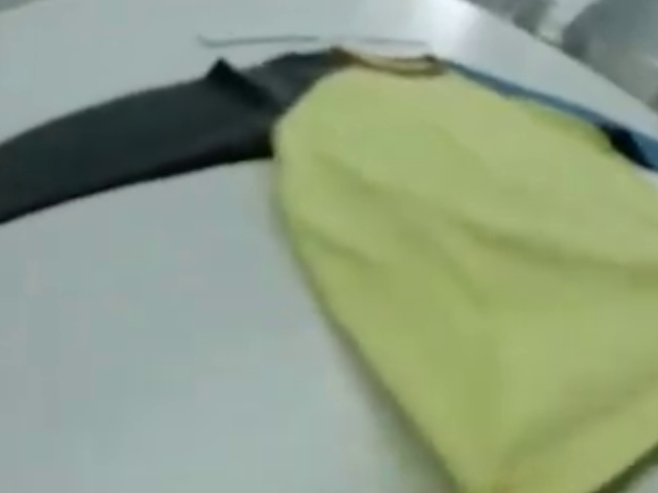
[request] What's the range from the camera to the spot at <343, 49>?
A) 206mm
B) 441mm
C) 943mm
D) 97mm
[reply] B
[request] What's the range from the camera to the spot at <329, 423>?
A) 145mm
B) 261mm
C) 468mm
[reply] A
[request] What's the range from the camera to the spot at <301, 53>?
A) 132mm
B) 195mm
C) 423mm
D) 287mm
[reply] C
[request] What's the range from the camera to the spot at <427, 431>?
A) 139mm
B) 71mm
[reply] A
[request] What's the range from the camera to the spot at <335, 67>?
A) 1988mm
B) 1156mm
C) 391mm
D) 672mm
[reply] C
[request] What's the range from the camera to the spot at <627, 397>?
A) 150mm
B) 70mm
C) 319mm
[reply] A
